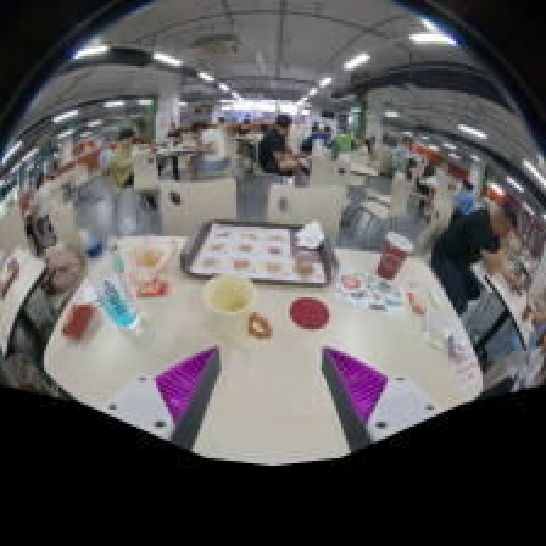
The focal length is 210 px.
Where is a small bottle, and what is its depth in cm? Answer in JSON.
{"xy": [110, 286], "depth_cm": 29.8}
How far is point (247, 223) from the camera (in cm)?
72.7
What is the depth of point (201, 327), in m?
0.409
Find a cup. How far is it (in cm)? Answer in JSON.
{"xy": [230, 301], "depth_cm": 41.3}
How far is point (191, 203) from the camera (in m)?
0.835
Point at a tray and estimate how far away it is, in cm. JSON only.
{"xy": [325, 254], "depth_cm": 60.6}
